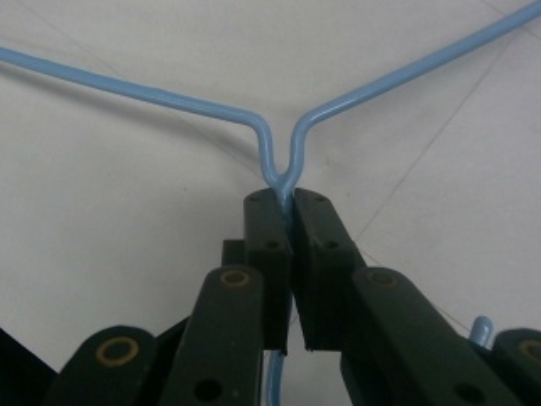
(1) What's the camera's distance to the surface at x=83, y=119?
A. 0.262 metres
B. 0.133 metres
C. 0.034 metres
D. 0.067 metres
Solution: B
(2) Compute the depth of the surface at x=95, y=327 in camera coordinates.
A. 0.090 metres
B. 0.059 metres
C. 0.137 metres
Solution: C
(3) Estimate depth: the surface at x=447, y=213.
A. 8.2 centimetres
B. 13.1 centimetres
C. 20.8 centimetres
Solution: B
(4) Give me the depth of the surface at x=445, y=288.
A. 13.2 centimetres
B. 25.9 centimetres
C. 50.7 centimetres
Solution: A
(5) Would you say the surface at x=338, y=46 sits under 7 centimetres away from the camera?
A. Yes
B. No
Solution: B
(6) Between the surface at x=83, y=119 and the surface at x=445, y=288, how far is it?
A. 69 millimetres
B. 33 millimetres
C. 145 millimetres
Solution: C
